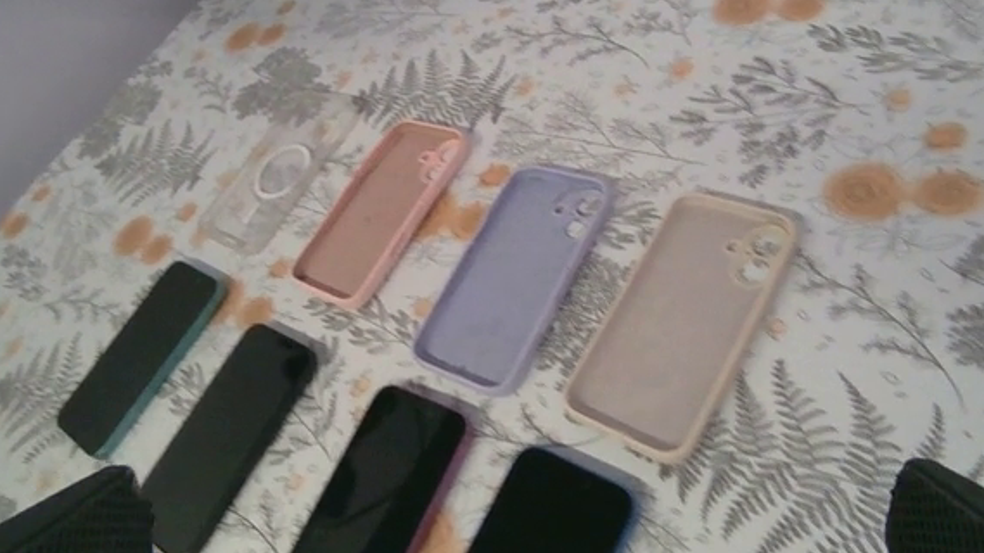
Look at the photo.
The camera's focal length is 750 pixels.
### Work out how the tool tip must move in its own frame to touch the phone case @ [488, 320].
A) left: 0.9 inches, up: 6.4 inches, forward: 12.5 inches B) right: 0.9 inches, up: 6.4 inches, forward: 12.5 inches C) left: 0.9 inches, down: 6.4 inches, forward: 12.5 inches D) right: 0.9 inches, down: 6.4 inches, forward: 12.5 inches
C) left: 0.9 inches, down: 6.4 inches, forward: 12.5 inches

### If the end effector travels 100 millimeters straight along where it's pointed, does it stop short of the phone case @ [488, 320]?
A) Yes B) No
A) Yes

